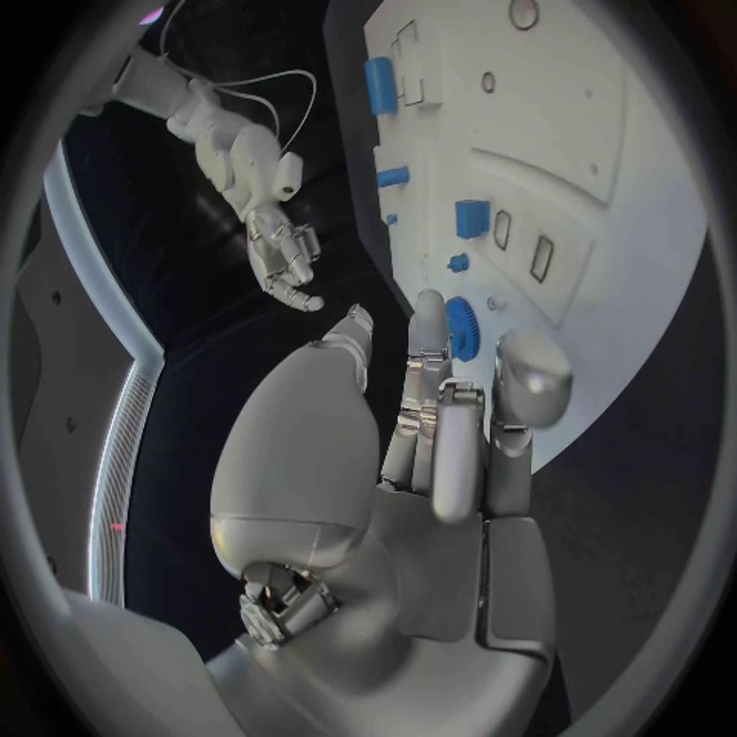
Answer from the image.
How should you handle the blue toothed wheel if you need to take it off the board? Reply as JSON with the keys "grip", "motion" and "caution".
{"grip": "pinch it by opposite sides of the rim", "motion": "pull it gently straight away from the board", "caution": "avoid squeezing hard enough to damage the teeth"}
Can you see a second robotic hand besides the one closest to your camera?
Yes, there is another one.
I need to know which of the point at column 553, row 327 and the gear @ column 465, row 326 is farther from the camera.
The gear @ column 465, row 326 is farther.
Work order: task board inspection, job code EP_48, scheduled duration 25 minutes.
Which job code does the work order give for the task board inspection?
The job code is EP_48.
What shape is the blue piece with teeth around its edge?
It is round, like a disc.
